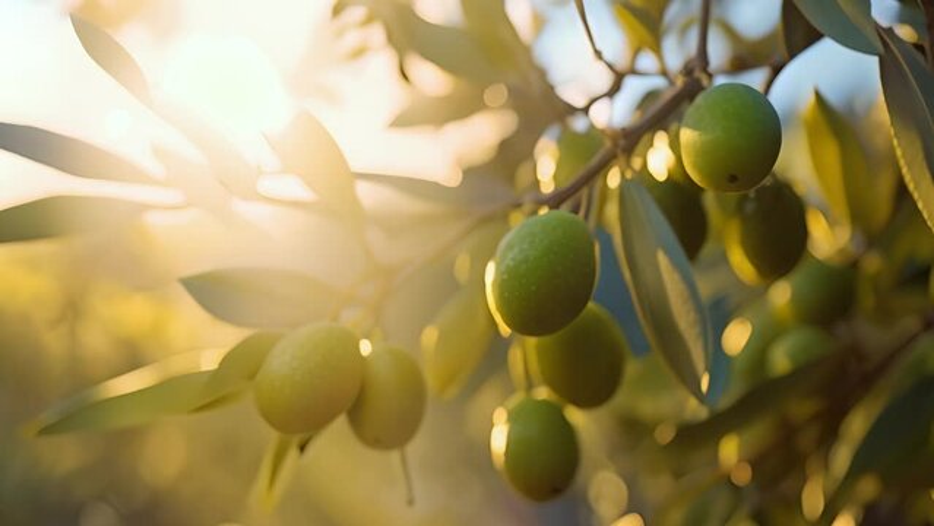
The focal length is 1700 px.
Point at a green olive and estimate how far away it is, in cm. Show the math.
Position in the image: (544, 273)
Edge pixels: (516, 330), (572, 214)
Span in the image = sqrt((572 - 516)^2 + (330 - 214)^2) = 129 px
Real span ≈ 2.3 cm
Distance = focal length * real span / span in the image = 1700 * 2.3 / 129 = 30.3 cm
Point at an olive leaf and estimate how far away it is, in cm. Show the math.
Position in the image: (158, 389)
Edge pixels: (27, 430), (278, 336)
Span in the image = sqrt((278 - 27)^2 + (430 - 336)^2) = 268 px
Real span ≈ 5.1 cm
Distance = focal length * real span / span in the image = 1700 * 5.1 / 268 = 32.4 cm
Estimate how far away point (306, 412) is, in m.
0.307
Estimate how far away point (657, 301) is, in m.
0.308
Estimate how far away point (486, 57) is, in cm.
38.3
